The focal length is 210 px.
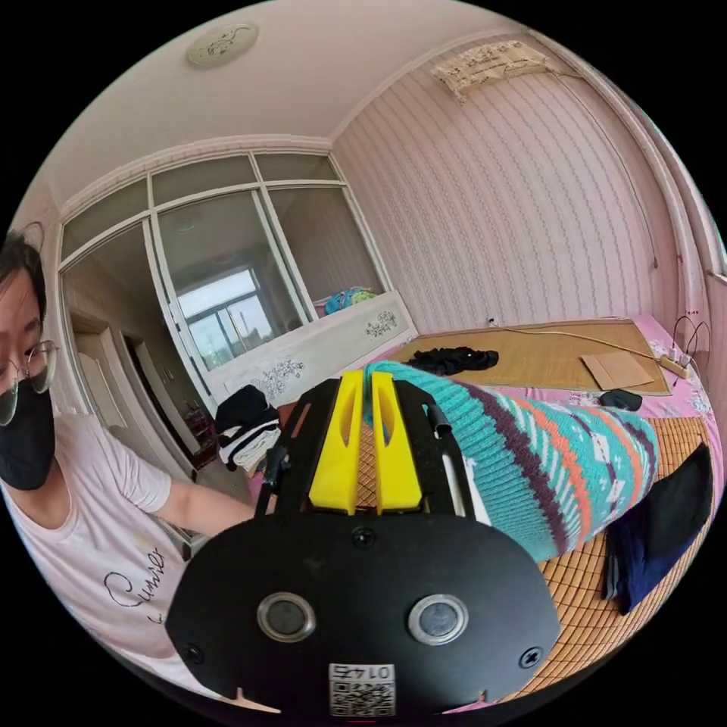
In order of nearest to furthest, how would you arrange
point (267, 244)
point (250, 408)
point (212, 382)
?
point (250, 408)
point (212, 382)
point (267, 244)

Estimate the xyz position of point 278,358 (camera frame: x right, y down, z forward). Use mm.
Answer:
(-576, -84, 1374)

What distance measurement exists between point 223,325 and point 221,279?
1.154ft

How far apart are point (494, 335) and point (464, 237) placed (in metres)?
0.79

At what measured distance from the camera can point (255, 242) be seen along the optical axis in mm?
1395

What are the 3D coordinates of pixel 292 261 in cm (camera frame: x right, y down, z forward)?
(-55.6, -86.1, 149.6)

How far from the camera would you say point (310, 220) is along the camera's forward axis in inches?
67.17

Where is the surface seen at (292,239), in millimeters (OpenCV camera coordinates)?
(-633, -1178, 1638)

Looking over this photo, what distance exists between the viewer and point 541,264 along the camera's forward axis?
1023 millimetres

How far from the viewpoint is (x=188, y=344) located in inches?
42.31

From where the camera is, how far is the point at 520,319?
4.307 feet

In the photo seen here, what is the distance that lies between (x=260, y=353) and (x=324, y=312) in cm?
80.5

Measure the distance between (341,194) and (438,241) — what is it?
48.55 inches

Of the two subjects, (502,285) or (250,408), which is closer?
(250,408)

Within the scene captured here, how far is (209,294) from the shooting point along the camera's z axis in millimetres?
1245

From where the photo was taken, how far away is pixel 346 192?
5.912 feet

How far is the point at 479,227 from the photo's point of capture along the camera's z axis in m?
1.22

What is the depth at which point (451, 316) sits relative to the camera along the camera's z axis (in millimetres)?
1760

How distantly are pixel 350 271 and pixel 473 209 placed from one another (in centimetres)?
125.4

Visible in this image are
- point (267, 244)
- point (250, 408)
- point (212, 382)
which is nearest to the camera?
point (250, 408)

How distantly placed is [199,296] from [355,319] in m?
1.24

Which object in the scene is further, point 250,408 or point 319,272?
point 319,272

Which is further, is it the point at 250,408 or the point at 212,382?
the point at 212,382
